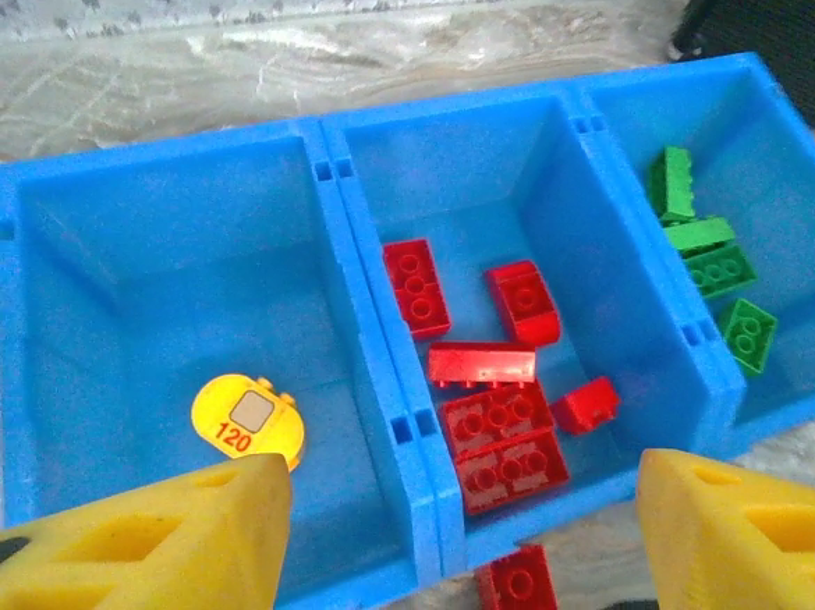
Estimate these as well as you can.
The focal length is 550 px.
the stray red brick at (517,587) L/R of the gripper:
right
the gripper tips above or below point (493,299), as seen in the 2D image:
below
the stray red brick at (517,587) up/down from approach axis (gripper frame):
19.6 centimetres down
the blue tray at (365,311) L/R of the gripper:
left
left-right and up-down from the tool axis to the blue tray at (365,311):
4.3 centimetres left; 5.2 centimetres down
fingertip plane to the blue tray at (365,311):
15.2 centimetres
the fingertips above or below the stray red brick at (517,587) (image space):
above
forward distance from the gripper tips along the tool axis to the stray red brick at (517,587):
11.7 centimetres
